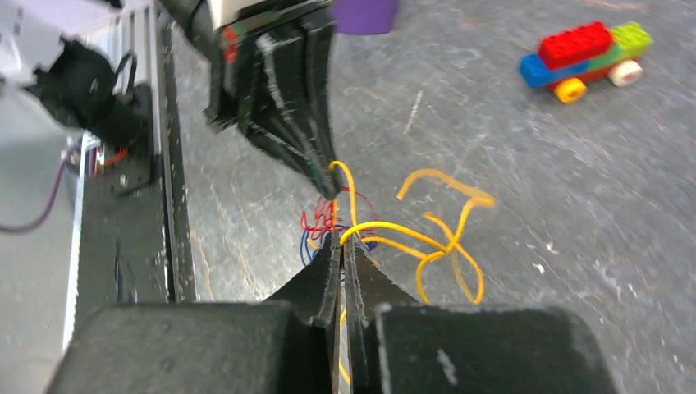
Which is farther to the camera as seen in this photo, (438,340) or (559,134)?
(559,134)

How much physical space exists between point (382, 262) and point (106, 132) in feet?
1.301

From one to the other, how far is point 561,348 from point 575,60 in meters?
0.446

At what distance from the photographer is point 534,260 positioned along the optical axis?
346 mm

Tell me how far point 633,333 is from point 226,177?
0.456 metres

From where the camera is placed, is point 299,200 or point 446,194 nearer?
point 446,194

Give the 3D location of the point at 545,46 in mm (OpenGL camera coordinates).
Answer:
(212, 161, -375)

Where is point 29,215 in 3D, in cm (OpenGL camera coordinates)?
(-44.1, -2.5, -49.0)

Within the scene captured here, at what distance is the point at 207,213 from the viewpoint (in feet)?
1.448

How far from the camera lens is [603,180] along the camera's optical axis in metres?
0.368

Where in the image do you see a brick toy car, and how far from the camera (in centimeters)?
[587, 53], 37.3 centimeters

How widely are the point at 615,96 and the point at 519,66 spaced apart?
11.8 cm

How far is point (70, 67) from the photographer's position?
389 mm

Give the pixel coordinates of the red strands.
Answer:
(316, 220)

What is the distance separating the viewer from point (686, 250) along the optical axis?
0.326 m

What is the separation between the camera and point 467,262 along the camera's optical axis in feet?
1.173

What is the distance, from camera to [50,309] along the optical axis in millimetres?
418

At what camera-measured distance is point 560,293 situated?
12.98 inches

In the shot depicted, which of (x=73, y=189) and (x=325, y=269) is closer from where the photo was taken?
(x=325, y=269)
